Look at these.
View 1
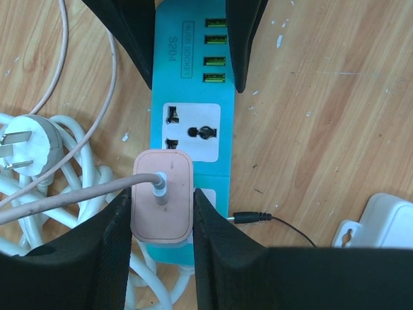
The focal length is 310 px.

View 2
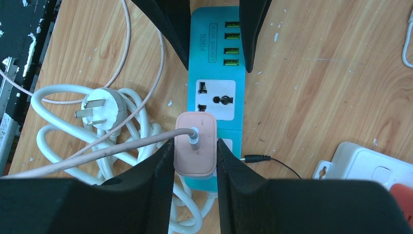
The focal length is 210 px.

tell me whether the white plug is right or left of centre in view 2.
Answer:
Left.
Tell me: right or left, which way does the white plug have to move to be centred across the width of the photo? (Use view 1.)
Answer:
Right.
